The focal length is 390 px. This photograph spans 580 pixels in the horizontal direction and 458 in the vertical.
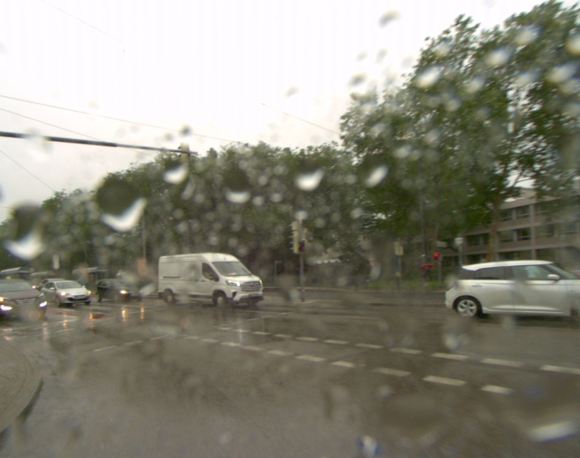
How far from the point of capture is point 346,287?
87.3 ft

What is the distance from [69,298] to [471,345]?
19207mm

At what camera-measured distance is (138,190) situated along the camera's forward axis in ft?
229

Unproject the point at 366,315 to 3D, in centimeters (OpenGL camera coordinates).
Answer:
(252, -291, -1323)

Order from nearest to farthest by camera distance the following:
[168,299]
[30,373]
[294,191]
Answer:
[30,373] → [168,299] → [294,191]

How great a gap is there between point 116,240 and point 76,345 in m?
63.2

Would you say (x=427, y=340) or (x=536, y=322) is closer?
(x=536, y=322)

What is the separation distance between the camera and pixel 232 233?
183 feet

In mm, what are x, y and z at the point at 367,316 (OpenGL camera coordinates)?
(2484, -2886, -13003)

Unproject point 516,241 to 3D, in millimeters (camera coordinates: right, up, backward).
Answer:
(31882, -2131, -59839)

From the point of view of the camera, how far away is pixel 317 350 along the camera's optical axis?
797cm

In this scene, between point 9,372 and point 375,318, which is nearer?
point 9,372

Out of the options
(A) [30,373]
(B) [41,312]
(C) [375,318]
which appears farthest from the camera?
(B) [41,312]

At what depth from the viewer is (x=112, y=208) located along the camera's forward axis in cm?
6337

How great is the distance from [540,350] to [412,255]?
233 feet

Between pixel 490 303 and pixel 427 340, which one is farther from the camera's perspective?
pixel 427 340

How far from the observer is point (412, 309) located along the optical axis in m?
13.9

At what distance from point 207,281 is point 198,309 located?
1.36 m

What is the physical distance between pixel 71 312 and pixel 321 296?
13970mm

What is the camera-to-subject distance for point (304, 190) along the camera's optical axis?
2373 inches

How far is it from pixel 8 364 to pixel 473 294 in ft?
36.7

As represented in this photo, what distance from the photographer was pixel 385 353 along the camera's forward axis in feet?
24.5

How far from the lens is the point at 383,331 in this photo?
986 centimetres
